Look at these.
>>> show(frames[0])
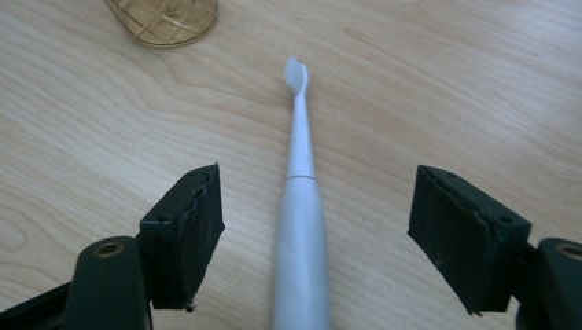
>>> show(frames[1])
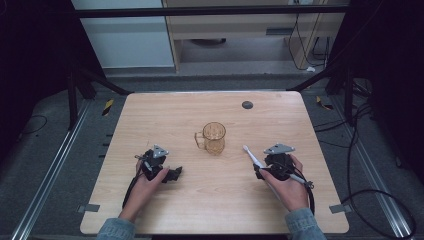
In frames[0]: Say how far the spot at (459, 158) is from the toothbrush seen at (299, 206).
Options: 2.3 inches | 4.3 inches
4.3 inches
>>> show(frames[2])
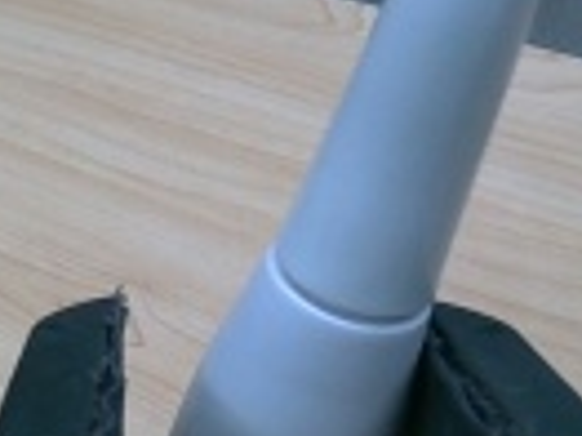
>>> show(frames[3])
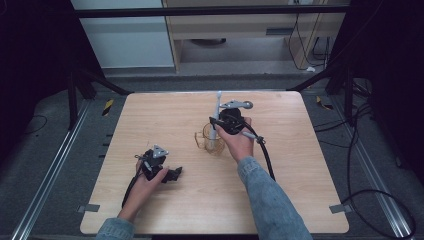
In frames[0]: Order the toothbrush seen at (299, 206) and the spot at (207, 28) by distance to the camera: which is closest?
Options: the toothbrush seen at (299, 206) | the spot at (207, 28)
the toothbrush seen at (299, 206)
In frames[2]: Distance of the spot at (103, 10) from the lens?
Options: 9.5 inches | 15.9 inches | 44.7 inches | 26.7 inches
15.9 inches
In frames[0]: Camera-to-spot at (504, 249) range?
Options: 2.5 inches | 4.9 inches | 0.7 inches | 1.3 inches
2.5 inches
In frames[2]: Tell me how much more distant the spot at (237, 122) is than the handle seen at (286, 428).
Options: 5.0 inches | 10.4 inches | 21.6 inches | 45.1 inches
10.4 inches
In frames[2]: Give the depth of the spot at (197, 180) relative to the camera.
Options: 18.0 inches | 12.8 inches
12.8 inches
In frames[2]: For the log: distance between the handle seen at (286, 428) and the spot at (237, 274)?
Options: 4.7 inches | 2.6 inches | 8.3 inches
8.3 inches
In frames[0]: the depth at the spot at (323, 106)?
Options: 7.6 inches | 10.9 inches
7.6 inches
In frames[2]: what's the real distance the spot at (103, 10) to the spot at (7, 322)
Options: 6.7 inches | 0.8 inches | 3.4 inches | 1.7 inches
6.7 inches
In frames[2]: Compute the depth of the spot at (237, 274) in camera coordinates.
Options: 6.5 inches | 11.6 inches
11.6 inches
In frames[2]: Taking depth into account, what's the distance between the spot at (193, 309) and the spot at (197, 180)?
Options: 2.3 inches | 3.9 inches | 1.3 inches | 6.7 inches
2.3 inches
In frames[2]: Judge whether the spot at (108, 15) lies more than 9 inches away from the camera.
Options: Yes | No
Yes
